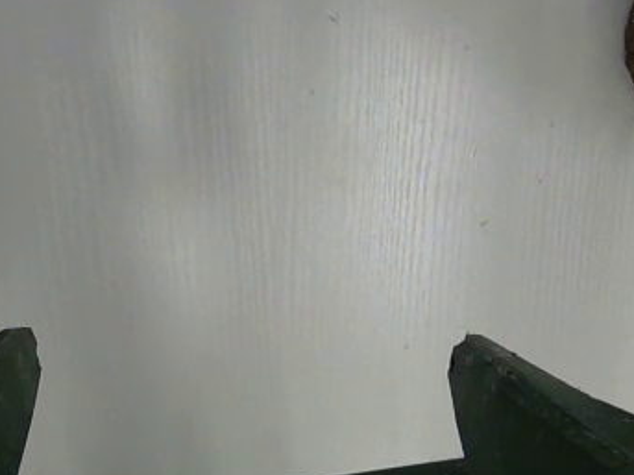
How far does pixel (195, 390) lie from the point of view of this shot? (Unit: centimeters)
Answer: 32.6 cm.
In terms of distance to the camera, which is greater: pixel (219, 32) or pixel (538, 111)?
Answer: Pixel (538, 111).
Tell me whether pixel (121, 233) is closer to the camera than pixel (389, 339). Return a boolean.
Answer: True
